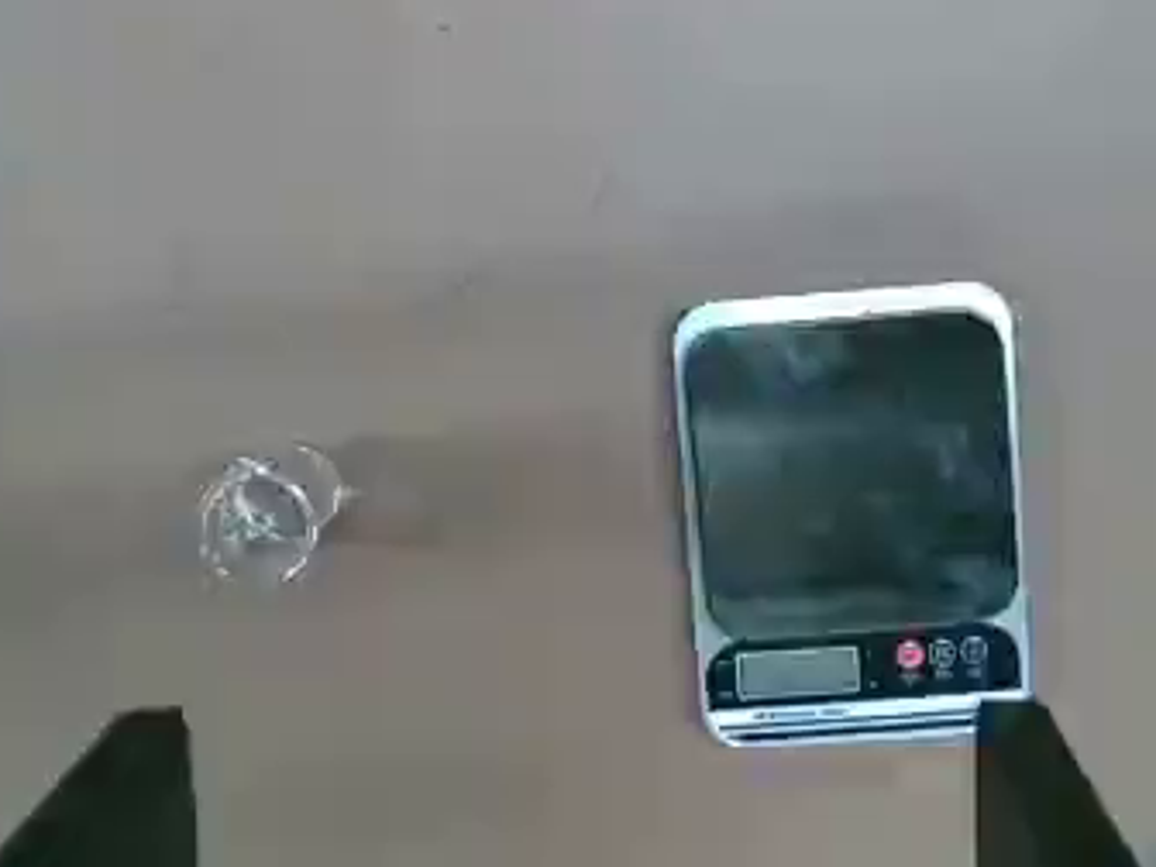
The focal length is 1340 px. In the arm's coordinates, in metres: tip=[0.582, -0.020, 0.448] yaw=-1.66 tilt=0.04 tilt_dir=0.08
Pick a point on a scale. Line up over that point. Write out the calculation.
Scale: pixel (851, 459)
Spot straight below the gripper: (659, 285)
Gap right in the picture ≈ 0.083 m
Gap up in the picture ≈ -0.074 m
Picture right, in the arm's axes = (cos(yaw), sin(yaw)) = (cos(-1.66), sin(-1.66)) = (-0.089, -0.996)
Picture up, in the arm's axes = (-sin(yaw), cos(yaw)) = (0.996, -0.089)
Move = gap right · picture right + gap up · picture up = 0.083 · (-0.089, -0.996) + (-0.074) · (0.996, -0.089) = (-0.081, -0.076) m
Goal = tip + move = (0.582, -0.020) + (-0.081, -0.076) = (0.501, -0.096) m
Distance to move = √((-0.081)² + (-0.076)²) = 0.111 m
Lined up before the move (within 0.02 m)? 0.111 ≥ 0.02, so no
